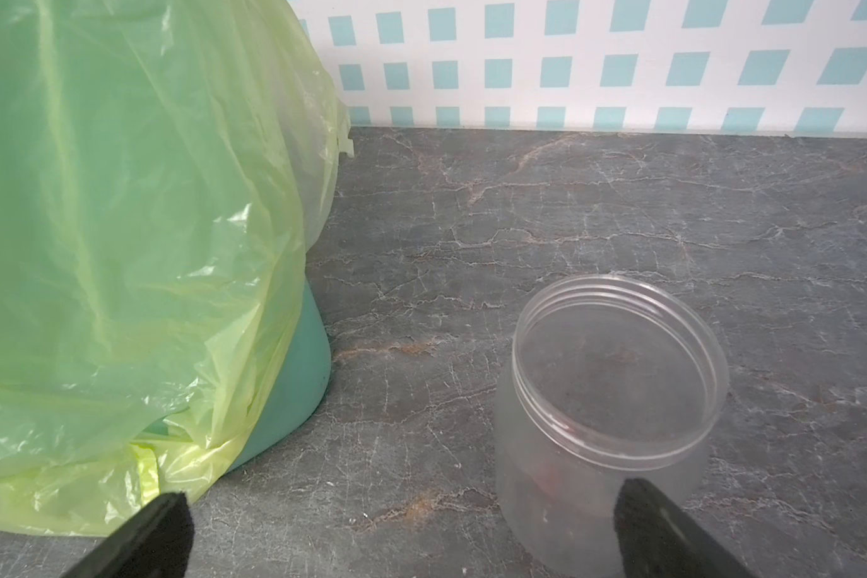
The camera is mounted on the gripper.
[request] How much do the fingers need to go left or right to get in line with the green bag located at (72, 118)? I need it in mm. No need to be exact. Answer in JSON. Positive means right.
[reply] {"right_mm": -85}
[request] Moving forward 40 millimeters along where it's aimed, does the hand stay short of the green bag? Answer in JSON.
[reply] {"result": true}
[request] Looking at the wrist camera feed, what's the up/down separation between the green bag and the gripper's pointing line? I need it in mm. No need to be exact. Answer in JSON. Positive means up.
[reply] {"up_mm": 75}
